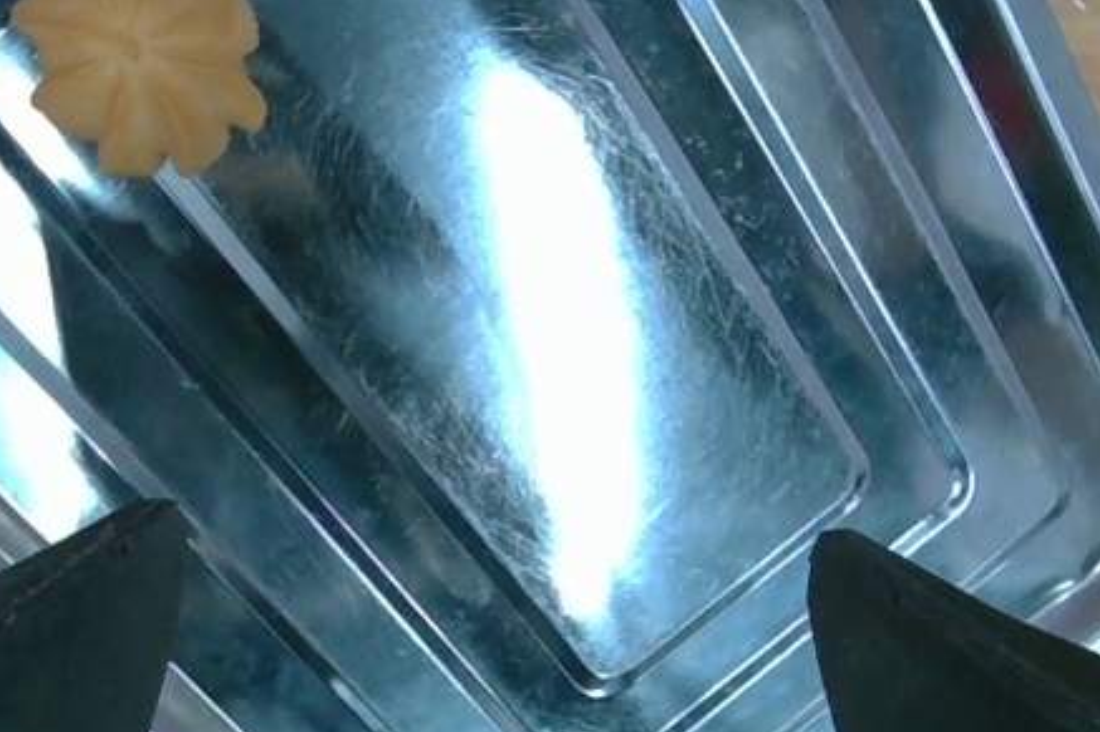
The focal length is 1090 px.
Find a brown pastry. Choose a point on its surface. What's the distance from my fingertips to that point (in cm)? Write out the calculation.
Where the fingertips would meet: at (494, 544), depth ≈ 14.9 cm
Brown pastry: at (144, 33), depth ≈ 19.4 cm
Forward = object depth - fingertip depth = 19.4 - 14.9 = 4.5 cm
Right of the fingertips ≈ -6.3 cm
Down from the fingertips ≈ -8.6 cm
Total distance = √(forward² + right² + down²) = √(4.5² + (-6.3)² + (-8.6)²) = 11.6 cm
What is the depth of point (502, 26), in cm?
21.7
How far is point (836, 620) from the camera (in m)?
0.137
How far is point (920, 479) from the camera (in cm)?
27.0
